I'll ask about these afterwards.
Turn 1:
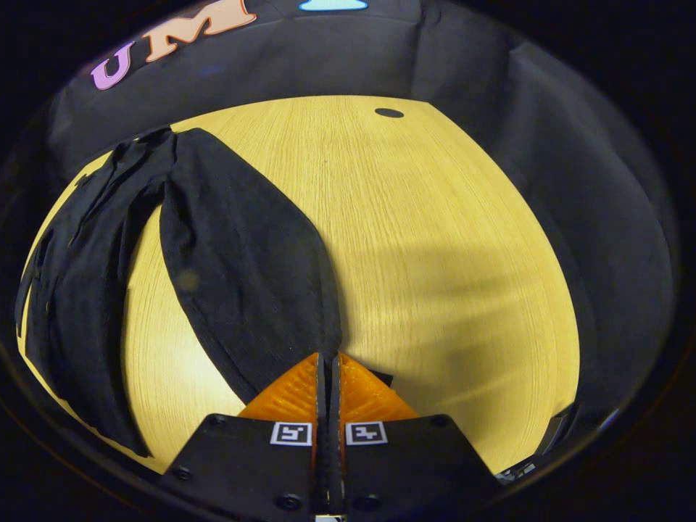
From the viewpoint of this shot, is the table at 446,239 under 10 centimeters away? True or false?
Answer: false
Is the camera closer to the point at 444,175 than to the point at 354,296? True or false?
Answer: false
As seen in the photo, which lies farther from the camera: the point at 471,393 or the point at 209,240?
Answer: The point at 209,240 is the farther one.
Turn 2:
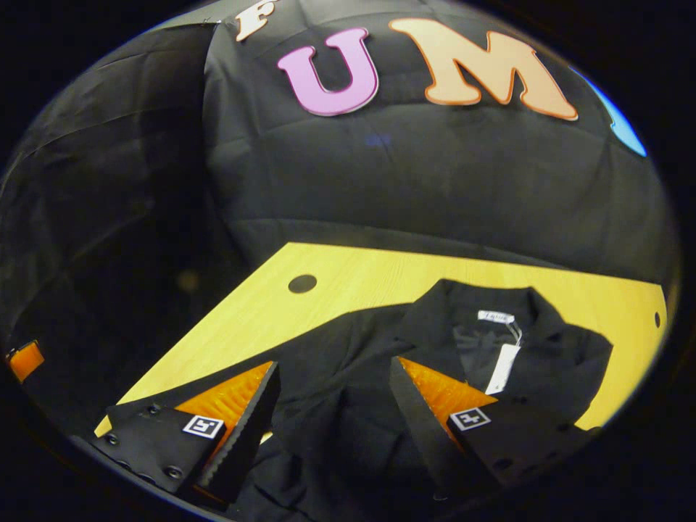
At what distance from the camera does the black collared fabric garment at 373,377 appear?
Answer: 22.8 centimeters, roughly.
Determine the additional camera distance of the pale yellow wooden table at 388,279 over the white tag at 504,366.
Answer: Estimated 20.2 centimeters.
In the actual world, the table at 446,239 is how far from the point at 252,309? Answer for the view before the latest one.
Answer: approx 18.7 centimeters
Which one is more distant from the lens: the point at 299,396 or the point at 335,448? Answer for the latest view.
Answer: The point at 299,396, I'd say.
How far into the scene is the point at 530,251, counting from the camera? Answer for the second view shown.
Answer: Approximately 44.4 centimeters.
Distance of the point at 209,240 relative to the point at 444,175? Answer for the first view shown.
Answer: Just about 28.9 centimeters.
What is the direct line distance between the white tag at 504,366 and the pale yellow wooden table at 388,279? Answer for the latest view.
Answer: About 25.1 centimeters.
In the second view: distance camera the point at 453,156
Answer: 43.9 centimeters or so.
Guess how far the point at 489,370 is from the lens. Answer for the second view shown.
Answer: Approximately 21.0 centimeters.
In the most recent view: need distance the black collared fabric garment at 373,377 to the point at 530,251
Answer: About 48.9 centimeters.
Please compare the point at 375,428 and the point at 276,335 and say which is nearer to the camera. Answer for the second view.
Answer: The point at 375,428 is nearer.
